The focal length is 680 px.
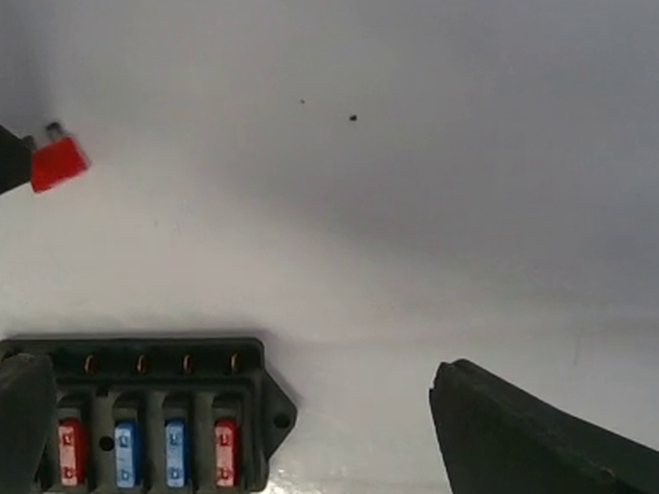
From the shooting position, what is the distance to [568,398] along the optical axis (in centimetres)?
22.6

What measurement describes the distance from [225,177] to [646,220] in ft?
0.43

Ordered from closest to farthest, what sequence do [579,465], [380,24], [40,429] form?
[579,465] → [40,429] → [380,24]

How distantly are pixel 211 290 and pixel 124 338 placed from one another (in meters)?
0.04

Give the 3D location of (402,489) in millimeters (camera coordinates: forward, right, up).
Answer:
(230, 25, -83)

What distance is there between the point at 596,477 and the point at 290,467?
0.16 meters

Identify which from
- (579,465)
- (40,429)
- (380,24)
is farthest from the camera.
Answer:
(380,24)

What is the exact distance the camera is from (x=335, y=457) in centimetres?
22.9

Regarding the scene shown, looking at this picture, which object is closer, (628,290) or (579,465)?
(579,465)

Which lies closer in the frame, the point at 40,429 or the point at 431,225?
the point at 40,429

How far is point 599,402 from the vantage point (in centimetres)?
22.6

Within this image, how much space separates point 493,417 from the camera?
0.12 meters

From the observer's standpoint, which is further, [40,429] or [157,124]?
[157,124]

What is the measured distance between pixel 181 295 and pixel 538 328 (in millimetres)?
117

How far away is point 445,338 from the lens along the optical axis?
0.735 ft

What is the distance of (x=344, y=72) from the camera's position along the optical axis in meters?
0.21

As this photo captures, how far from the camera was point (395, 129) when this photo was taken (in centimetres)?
21.7

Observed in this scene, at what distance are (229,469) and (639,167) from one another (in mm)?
154

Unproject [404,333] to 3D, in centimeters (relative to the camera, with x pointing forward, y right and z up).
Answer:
(22.4, 2.4, -2.9)

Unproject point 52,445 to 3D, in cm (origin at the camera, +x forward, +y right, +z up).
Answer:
(19.8, -8.6, -6.1)

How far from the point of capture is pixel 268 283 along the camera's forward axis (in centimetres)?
22.2

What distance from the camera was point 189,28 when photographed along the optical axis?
0.21 m

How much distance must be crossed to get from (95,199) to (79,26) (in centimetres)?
5.5
